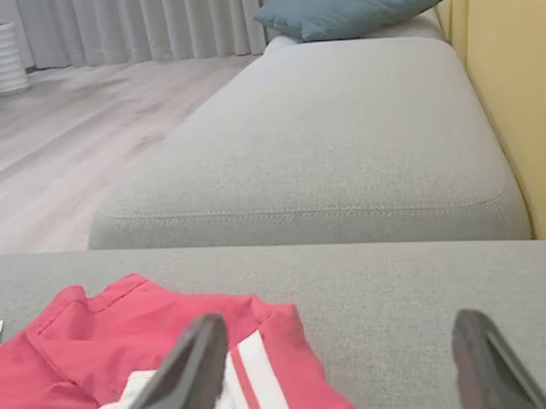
From the lens, point (440,29) is about 1.9 m away.
For point (163,58) versus point (373,7), closer to the camera is point (373,7).
From the lens, point (412,174) is about 0.7 m away.
